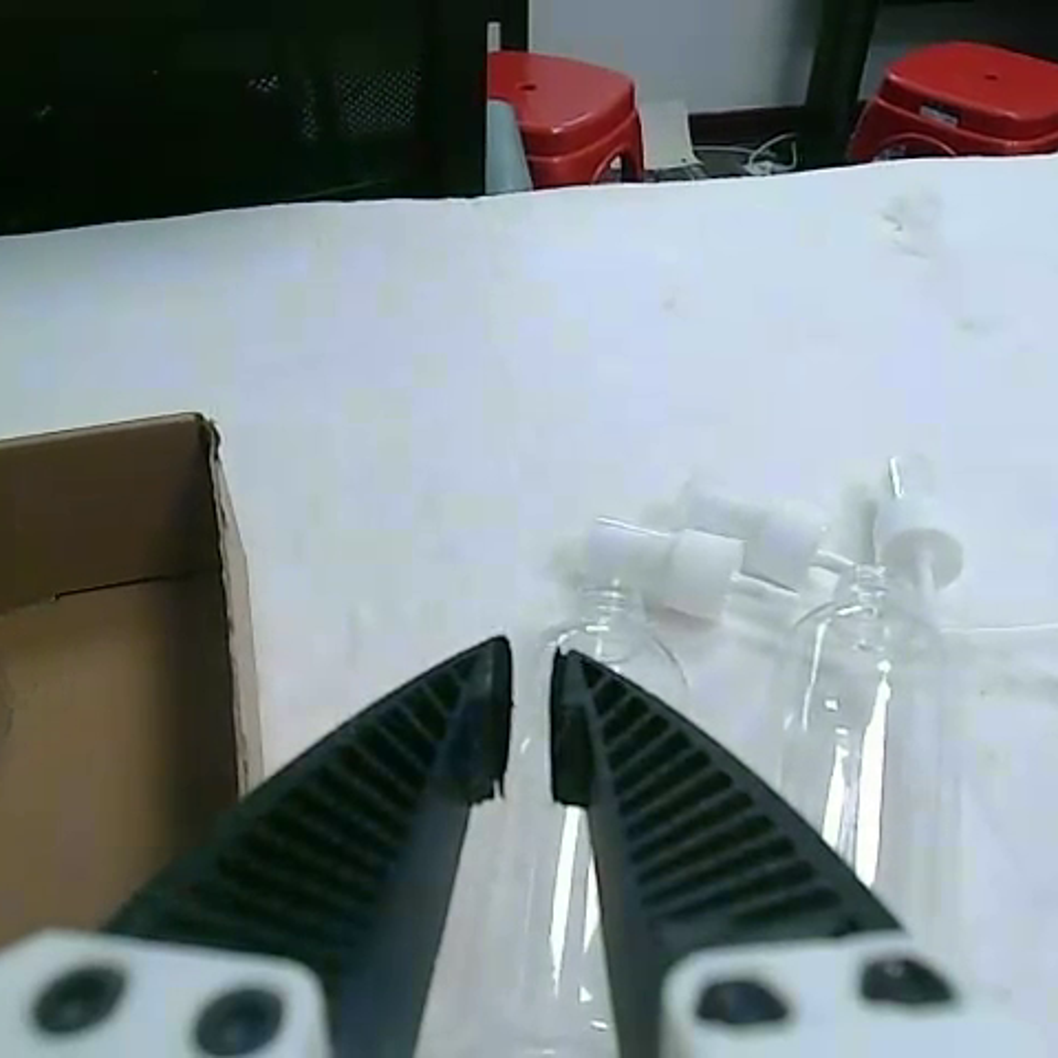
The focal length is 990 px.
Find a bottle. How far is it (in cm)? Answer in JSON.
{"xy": [869, 765], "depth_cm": 25.3}
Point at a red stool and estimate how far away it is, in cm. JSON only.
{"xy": [953, 98], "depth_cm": 161.4}
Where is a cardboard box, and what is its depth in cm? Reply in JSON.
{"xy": [91, 541], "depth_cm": 26.8}
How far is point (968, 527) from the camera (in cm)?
31.6
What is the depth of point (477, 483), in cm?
32.5
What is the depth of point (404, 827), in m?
0.099
